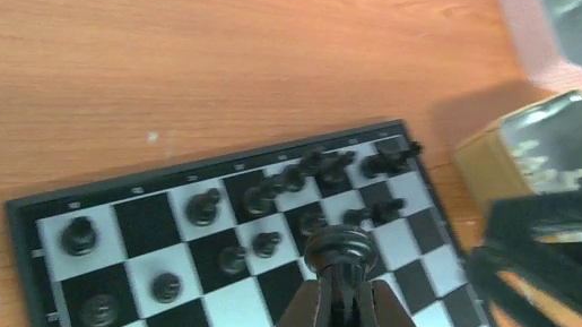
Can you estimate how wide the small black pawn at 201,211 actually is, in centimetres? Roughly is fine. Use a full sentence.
The real width of the small black pawn at 201,211 is roughly 2 cm.

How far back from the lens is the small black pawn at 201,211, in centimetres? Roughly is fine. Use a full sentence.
Measured from the camera, the small black pawn at 201,211 is 25 cm away.

